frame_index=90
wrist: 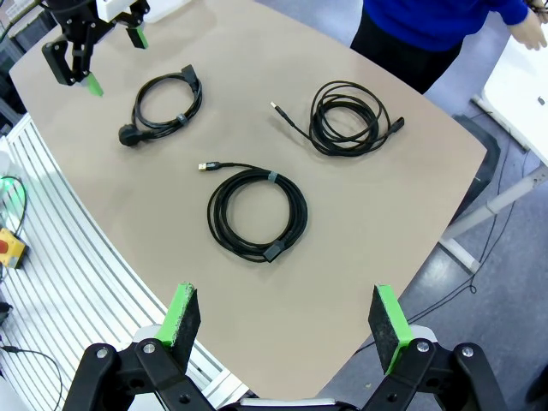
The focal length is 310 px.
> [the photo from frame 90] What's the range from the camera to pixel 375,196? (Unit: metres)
0.479
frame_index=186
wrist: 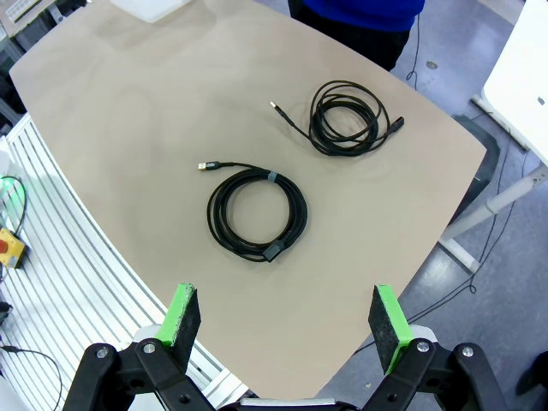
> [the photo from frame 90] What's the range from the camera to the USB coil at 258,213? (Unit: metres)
0.476
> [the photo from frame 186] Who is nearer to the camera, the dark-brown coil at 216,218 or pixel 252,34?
dark-brown coil at 216,218
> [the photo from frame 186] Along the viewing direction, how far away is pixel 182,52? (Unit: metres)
0.594
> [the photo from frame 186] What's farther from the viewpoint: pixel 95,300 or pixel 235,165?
pixel 95,300
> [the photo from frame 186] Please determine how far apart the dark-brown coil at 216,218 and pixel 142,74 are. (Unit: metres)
0.384
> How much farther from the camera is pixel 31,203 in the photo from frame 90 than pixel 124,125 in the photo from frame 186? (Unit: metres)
0.118
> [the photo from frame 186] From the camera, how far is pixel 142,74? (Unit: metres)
0.579
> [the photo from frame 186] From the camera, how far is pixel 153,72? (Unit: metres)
0.579
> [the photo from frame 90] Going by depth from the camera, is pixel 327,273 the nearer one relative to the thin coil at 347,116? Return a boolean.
True
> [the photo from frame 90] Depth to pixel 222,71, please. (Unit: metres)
0.570
